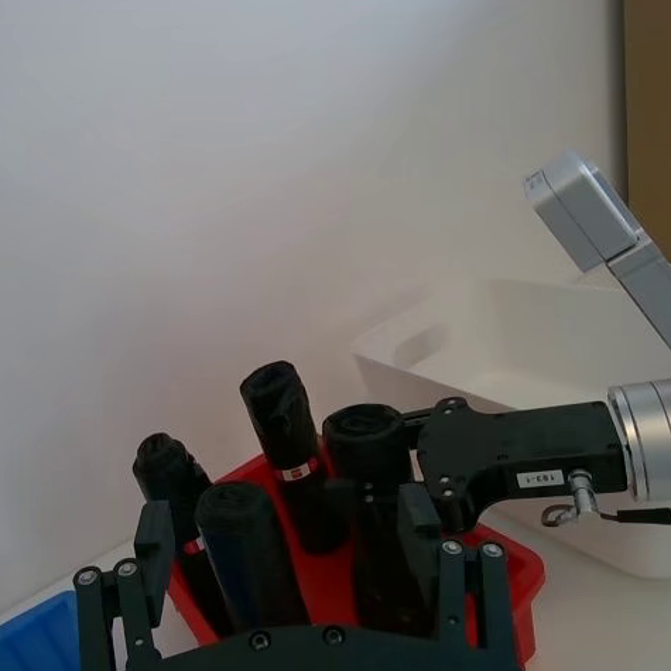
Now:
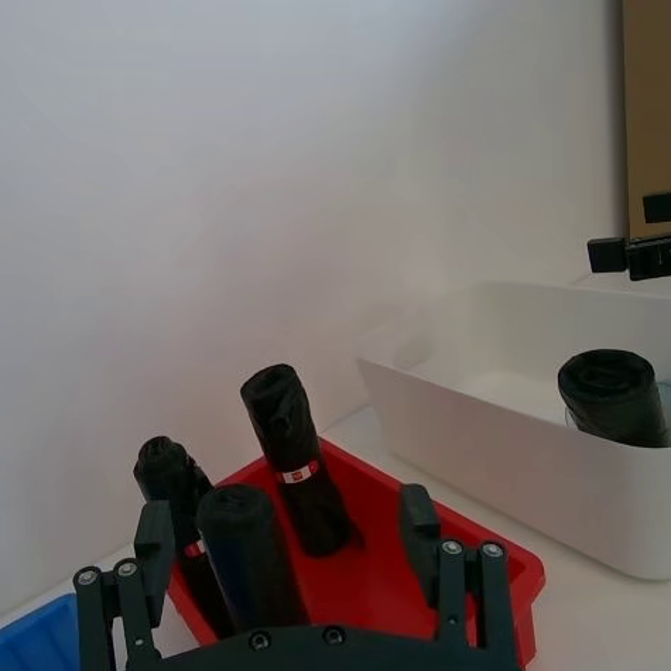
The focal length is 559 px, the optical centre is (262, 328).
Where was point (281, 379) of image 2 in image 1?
[280, 376]
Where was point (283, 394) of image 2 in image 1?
[282, 392]
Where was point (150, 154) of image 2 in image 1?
[149, 149]
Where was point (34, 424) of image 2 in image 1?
[33, 421]
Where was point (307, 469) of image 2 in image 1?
[306, 467]
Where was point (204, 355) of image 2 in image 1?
[203, 351]
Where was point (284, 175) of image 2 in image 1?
[284, 171]
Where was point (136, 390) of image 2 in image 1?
[135, 387]
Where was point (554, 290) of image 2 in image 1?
[555, 287]
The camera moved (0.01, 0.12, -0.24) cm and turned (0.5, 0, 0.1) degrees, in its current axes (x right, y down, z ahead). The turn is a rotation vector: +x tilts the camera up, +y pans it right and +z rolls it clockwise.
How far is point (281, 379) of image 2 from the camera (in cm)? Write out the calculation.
In image 1: (280, 376)
Lens distortion: small
Without the rotation = (280, 376) rotated by (-0.5, 0, -0.1) degrees = (280, 381)
Disparity in y = 381 - 379 = 2 px, too small to triangulate
Estimated depth ≈ 40.5 cm
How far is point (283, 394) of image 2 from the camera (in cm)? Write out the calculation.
In image 1: (282, 392)
Lens distortion: small
Without the rotation = (282, 392) rotated by (-0.5, 0, -0.1) degrees = (282, 397)
Disparity in y = 397 - 394 = 3 px, too small to triangulate
Estimated depth ≈ 39.5 cm
